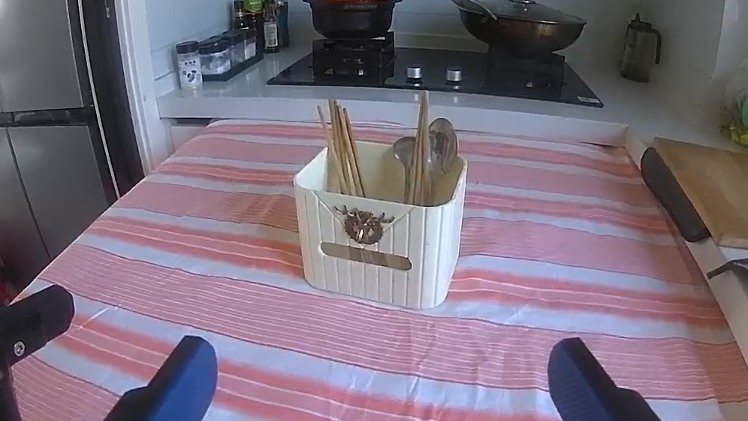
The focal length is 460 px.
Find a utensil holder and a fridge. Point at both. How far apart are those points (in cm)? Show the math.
Utensil holder: pixel (378, 247), depth ≈ 44.4 cm
Fridge: pixel (10, 125), depth ≈ 102.7 cm
Gap across the image ≈ 112.9 cm
Depth gap = 102.7 − 44.4 = 58.3 cm
Distance = √(gap across the image² + depth gap²) = √(112.9² + 58.3²) = 127.1 cm
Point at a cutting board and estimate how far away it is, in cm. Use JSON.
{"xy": [732, 193], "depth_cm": 52.9}
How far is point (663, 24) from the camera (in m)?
1.026
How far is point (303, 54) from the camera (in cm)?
126.8
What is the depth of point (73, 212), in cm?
112.0
